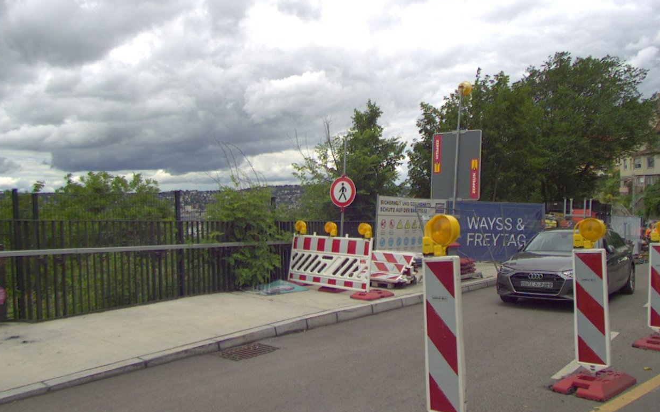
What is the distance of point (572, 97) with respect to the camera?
3550 cm

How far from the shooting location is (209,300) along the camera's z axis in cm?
869

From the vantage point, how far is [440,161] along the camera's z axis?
1331 centimetres

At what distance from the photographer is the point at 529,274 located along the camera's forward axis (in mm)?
9830

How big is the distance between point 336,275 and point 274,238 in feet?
7.34

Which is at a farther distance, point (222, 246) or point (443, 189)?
point (443, 189)

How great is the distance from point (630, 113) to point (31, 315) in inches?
1462

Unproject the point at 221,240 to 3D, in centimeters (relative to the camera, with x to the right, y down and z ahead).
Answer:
(-207, 64, 1000)

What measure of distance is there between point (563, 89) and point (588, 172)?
7006 mm

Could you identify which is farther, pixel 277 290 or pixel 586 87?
pixel 586 87

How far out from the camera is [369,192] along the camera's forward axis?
1641 centimetres

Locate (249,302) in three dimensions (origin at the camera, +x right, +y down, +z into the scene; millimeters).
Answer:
(-1334, 1526, 8629)

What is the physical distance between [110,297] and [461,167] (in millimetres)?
8422

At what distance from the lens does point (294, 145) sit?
16.7m

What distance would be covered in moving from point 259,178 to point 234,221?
1207 millimetres

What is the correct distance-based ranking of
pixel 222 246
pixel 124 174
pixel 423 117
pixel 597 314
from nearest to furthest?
pixel 597 314, pixel 222 246, pixel 423 117, pixel 124 174

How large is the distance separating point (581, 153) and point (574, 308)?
87.3 ft

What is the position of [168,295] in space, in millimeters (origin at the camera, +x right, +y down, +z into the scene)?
(-2851, 1524, 9201)

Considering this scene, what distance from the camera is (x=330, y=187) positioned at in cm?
1091

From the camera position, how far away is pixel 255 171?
34.3 ft

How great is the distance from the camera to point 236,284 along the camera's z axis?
10.1 m

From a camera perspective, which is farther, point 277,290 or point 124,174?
point 124,174

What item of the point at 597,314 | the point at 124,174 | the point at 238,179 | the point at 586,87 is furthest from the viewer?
the point at 586,87
